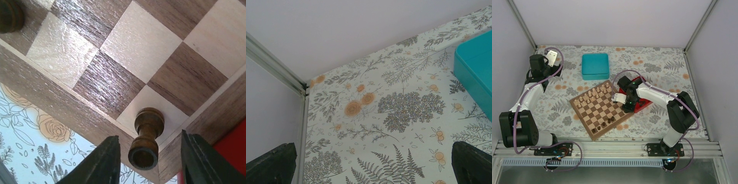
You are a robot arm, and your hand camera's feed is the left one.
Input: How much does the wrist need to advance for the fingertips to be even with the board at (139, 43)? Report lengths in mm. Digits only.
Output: 24
